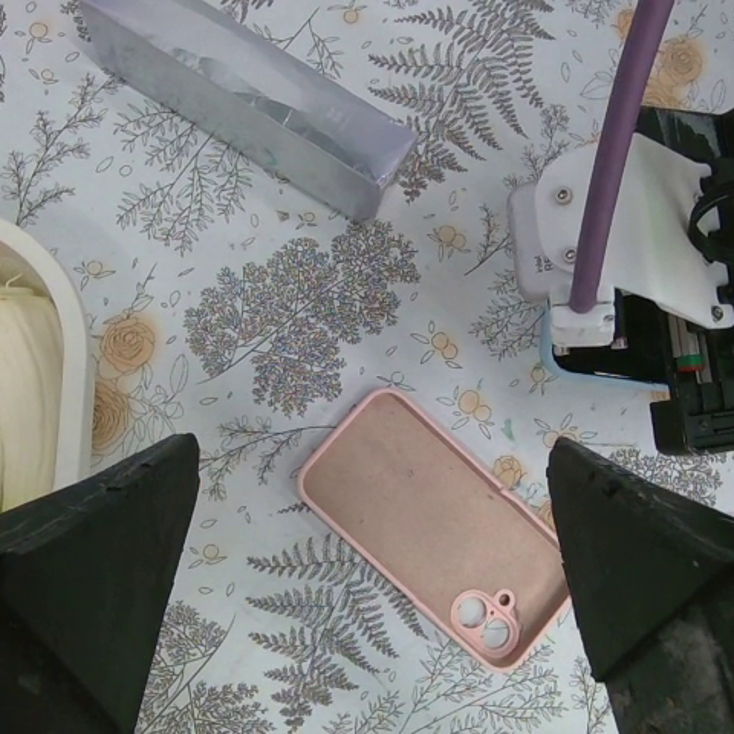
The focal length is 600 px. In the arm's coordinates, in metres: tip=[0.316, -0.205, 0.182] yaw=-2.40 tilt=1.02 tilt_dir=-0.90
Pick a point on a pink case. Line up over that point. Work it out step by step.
Pink case: pixel (433, 520)
Where the gripper would land: (333, 455)
Offset right in the picture ≈ 0.053 m
Offset up in the picture ≈ -0.034 m
Picture right, in the arm's axes = (cos(yaw), sin(yaw)) = (cos(-2.40), sin(-2.40)) = (-0.737, -0.675)
Picture up, in the arm's axes = (-sin(yaw), cos(yaw)) = (0.675, -0.737)
Move = offset right × picture right + offset up × picture up = 0.053 × (-0.737, -0.675) + (-0.034) × (0.675, -0.737) = (-0.062, -0.011) m
New position = tip + move = (0.316, -0.205) + (-0.062, -0.011) = (0.254, -0.216) m
Distance to move = √((-0.062)² + (-0.011)²) = 0.063 m
Lined up before moving (within 0.02 m)? 0.063 ≥ 0.02, so no
